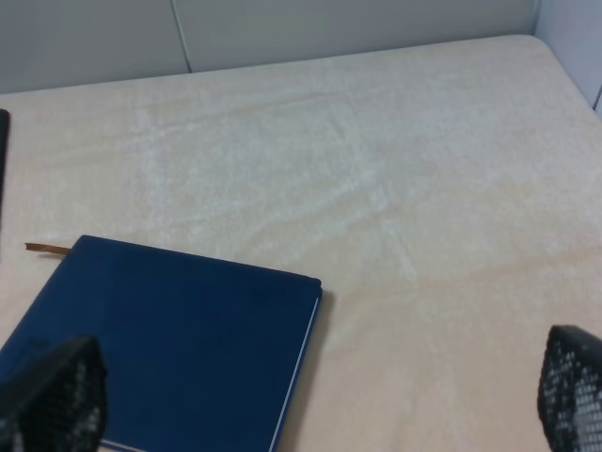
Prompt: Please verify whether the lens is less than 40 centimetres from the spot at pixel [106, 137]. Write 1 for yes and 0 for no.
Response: 0

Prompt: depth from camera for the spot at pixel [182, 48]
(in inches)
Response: Approximately 25.1 inches

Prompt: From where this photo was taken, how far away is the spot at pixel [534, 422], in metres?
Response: Approximately 0.365 metres

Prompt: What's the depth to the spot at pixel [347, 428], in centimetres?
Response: Approximately 36.7 centimetres

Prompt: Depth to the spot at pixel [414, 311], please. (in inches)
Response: Approximately 16.7 inches

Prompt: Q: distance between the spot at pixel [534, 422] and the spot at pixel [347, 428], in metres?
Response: Approximately 0.118 metres

